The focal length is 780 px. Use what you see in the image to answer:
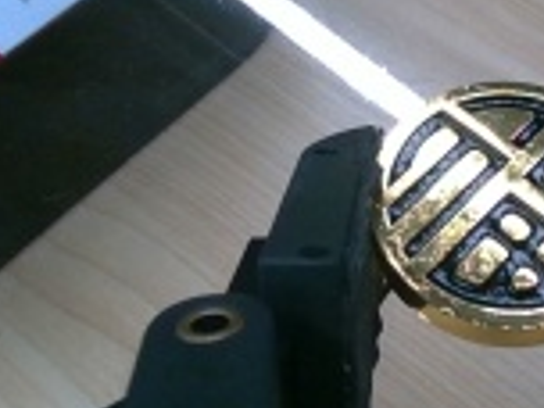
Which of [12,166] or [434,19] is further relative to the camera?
[434,19]

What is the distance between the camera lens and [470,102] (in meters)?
0.097

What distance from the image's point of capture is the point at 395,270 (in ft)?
0.292

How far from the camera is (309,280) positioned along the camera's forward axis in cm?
7.4

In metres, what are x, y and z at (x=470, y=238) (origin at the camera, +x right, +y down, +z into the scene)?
(0.023, 0.004, 0.089)

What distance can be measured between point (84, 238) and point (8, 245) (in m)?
0.021

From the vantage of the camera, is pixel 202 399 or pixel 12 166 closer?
pixel 202 399

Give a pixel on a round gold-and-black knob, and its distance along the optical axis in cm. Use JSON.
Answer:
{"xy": [510, 209], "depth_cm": 8.9}

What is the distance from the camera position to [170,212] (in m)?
0.260

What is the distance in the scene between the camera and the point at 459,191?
92 millimetres

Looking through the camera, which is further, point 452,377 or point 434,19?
point 434,19

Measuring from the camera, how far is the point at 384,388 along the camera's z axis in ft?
0.706

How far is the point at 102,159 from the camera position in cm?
26.4

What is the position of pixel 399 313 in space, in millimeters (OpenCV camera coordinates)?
(37, 31, 224)

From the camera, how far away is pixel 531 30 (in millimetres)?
264

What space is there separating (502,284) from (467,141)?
0.064 feet

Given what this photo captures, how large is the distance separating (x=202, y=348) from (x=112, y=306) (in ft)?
0.605
